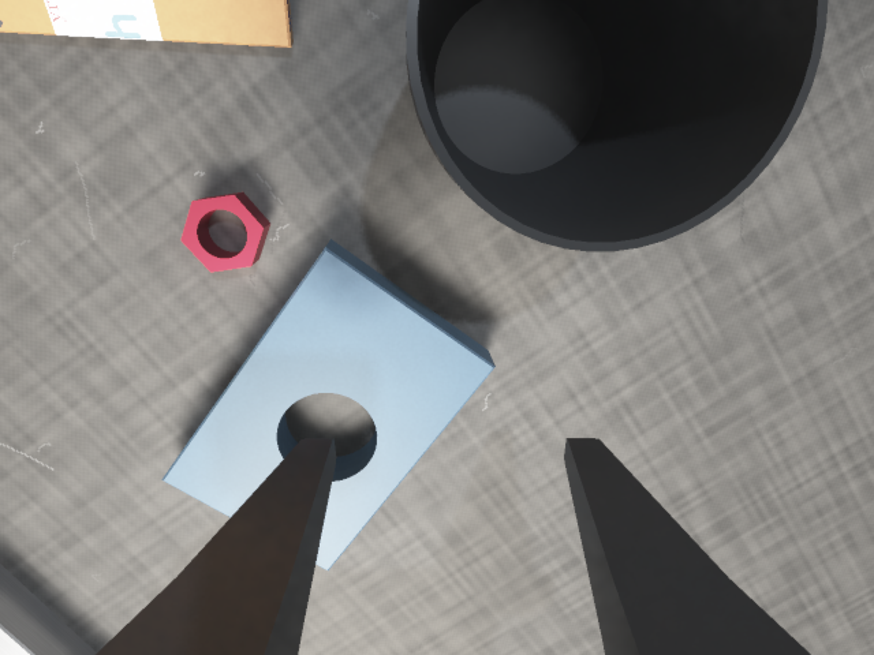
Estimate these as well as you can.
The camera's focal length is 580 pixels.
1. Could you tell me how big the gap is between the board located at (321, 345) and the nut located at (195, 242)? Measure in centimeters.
1 centimeter.
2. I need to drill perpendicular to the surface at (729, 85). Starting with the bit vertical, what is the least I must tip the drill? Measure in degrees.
87°.
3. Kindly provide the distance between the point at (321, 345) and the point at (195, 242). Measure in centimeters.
4 centimeters.
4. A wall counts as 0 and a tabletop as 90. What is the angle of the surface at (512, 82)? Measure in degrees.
90°.
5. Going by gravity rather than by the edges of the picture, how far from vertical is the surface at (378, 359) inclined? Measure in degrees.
90°.
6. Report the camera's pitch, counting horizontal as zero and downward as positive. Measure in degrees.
72°.
